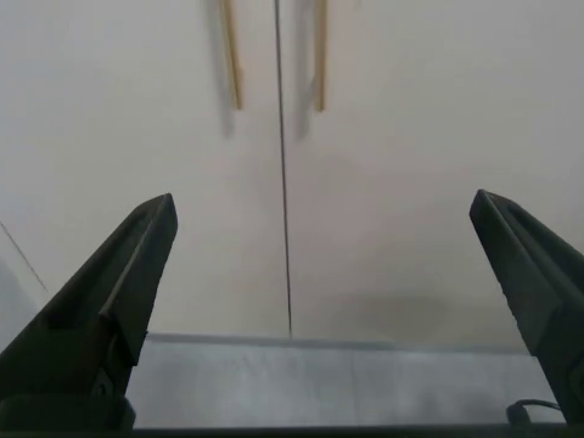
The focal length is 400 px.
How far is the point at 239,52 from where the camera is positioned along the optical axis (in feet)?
1.165

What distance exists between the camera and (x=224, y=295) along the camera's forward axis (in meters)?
0.608

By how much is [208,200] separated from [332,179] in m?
0.150

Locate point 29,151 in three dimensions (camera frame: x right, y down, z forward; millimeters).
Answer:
(-286, -74, 431)

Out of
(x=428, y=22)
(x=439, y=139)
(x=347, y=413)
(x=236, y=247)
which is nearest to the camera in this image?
(x=428, y=22)

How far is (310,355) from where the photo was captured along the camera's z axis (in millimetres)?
790

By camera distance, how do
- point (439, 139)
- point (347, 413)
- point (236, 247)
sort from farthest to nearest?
point (347, 413), point (236, 247), point (439, 139)

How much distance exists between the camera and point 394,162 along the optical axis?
0.430 meters

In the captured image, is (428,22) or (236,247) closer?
(428,22)

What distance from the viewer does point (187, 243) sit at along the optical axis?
1.738ft

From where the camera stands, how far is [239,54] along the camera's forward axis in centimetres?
35.5

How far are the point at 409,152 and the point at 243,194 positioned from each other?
0.632ft

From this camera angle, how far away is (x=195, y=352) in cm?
79.8

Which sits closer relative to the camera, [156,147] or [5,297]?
[156,147]

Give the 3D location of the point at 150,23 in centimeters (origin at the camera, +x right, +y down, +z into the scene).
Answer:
(-12.2, -16.8, 33.9)

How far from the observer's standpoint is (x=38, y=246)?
0.537m

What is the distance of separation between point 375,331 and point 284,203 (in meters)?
0.330

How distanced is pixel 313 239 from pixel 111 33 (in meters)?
0.316

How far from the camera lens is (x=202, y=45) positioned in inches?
13.81

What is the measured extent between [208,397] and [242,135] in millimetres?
535

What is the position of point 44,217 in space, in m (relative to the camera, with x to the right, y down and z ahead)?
(-0.313, -0.003, 0.499)

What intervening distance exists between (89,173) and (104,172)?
1.8 centimetres
